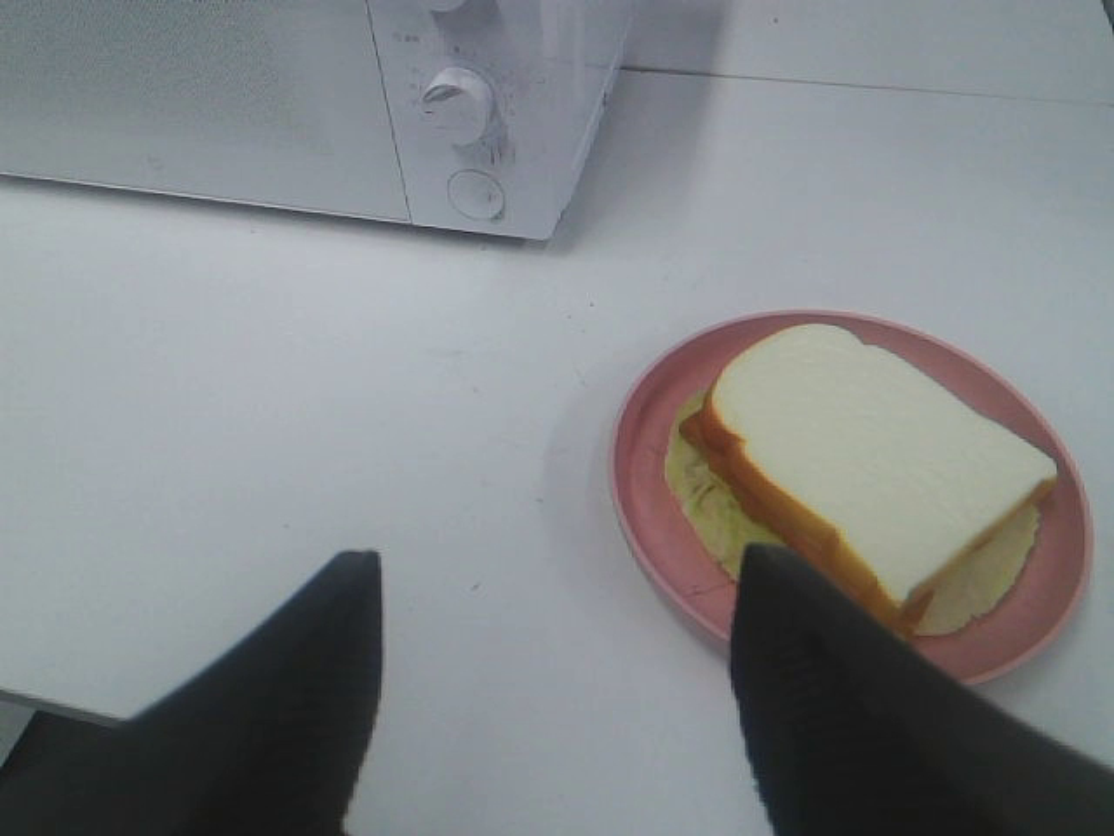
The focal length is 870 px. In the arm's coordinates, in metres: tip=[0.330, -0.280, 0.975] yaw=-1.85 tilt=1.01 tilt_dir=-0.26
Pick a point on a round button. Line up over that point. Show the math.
Round button: at (477, 199)
Spot straight below the gripper: below the image
Offset right in the image: about -0.047 m
Offset up in the image: about 0.362 m
Image right, in the arm's axes = (cos(yaw), sin(yaw)) = (cos(-1.85), sin(-1.85)) = (-0.276, -0.961)
Image up, in the arm's axes = (-sin(yaw), cos(yaw)) = (0.961, -0.276)
Move = offset right * image right + offset up * image up = -0.047 * (-0.276, -0.961) + 0.362 * (0.961, -0.276) = (0.361, -0.055) m
Target = tip + move = (0.330, -0.280) + (0.361, -0.055) = (0.691, -0.335) m
Length of the move = sqrt(0.361^2 + (-0.055)^2) = 0.365 m
Lined up already (within 0.02 m)? 0.365 >= 0.02, so no
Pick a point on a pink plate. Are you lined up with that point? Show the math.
Pink plate: at (999, 640)
Spot straight below the gripper: below the image
Offset right in the image: about 0.178 m
Offset up in the image: about 0.083 m
Image right, in the arm's axes = (cos(yaw), sin(yaw)) = (cos(-1.85), sin(-1.85)) = (-0.276, -0.961)
Image up, in the arm's axes = (-sin(yaw), cos(yaw)) = (0.961, -0.276)
Move = offset right * image right + offset up * image up = 0.178 * (-0.276, -0.961) + 0.083 * (0.961, -0.276) = (0.031, -0.194) m
Target = tip + move = (0.330, -0.280) + (0.031, -0.194) = (0.361, -0.474) m
Length of the move = sqrt(0.031^2 + (-0.194)^2) = 0.196 m
Lined up (within 0.02 m)? 0.196 >= 0.02, so no
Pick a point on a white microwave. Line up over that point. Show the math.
White microwave: at (446, 114)
Spot straight below the gripper: below the image
Offset right in the image: about -0.057 m
Offset up in the image: about 0.352 m
Image right, in the arm's axes = (cos(yaw), sin(yaw)) = (cos(-1.85), sin(-1.85)) = (-0.276, -0.961)
Image up, in the arm's axes = (-sin(yaw), cos(yaw)) = (0.961, -0.276)
Move = offset right * image right + offset up * image up = -0.057 * (-0.276, -0.961) + 0.352 * (0.961, -0.276) = (0.354, -0.042) m
Target = tip + move = (0.330, -0.280) + (0.354, -0.042) = (0.684, -0.322) m
Length of the move = sqrt(0.354^2 + (-0.042)^2) = 0.356 m
Lined up already (within 0.02 m)? 0.356 >= 0.02, so no
